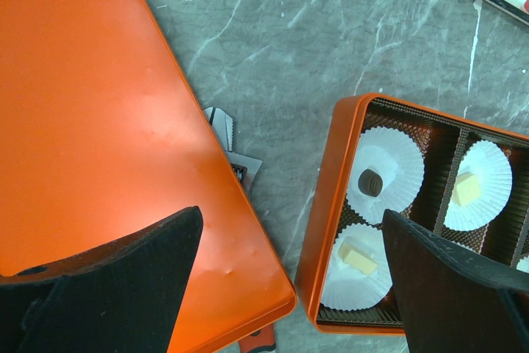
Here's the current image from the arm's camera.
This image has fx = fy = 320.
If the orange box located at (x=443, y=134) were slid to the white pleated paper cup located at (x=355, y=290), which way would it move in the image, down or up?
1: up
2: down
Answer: 2: down
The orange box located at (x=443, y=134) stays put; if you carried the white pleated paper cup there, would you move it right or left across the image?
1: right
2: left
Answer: 1: right
